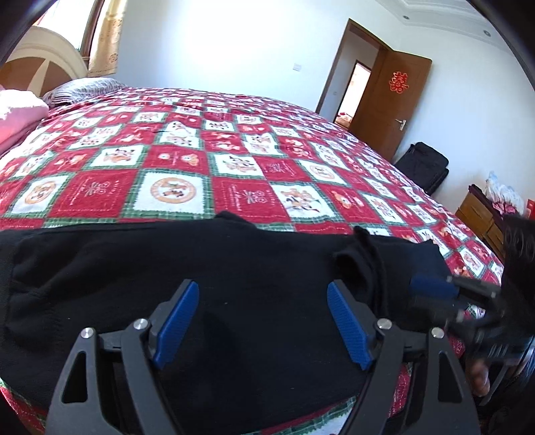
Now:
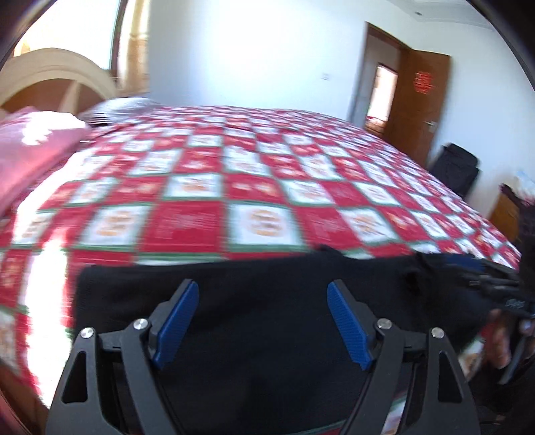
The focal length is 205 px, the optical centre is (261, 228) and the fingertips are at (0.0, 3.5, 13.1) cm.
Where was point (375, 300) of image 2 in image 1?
[288, 284]
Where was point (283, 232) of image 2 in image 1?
[188, 200]
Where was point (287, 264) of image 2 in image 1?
[170, 229]
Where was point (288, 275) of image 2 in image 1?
[169, 242]
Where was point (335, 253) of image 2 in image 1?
[242, 223]
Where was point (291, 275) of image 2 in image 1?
[173, 243]
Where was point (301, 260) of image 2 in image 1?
[189, 226]
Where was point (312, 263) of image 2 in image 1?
[202, 230]
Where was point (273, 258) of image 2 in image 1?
[161, 223]
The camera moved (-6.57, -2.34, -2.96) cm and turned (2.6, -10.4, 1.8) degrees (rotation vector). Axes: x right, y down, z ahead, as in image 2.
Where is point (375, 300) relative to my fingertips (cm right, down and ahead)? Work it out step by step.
In image 1: (288, 284)
Lens distortion: too large to triangulate
Depth ≈ 17.4 cm
Right of the camera ≈ 11.5 cm
Down from the camera ≈ 7.3 cm
From the fingertips = (right, down, depth) - fingertips = (11.5, 7.3, 17.4) - (0.0, 3.5, 13.1) = (11.5, 3.8, 4.3) cm
If I closed now, would that point be between the fingertips? no
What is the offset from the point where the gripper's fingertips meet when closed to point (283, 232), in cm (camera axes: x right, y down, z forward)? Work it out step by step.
In image 1: (188, 200)
Lens distortion: small
Corrected for the turn = (188, 200) rotated by (-2.6, 10.4, -1.8) degrees = (227, 212)
Disparity in x = 227 - 283 = -56 px
Pixels from centre = 227 - 261 = -34 px
Depth = (focal length × move right - pixels from centre × move ahead) / disparity = (205 × (-6.57) - (-34) × (-2.96)) / (-56) = (-1346.85 - 100.64) / (-56) = -1447.49 / (-56) = 25.8 cm
Right of the camera = (x - centre x) × depth / focal length = (283 - 261) × 25.8 / 205 = 2.8 cm
Down from the camera = (y - centre y) × depth / focal length = (232 - 228) × 25.8 / 205 = 0.5 cm
From the fingertips = (right, down, depth) - fingertips = (2.8, 0.5, 25.8) - (0.0, 3.5, 13.1) = (2.8, -3.0, 12.7) cm
If I closed now, would that point be between the fingertips? no
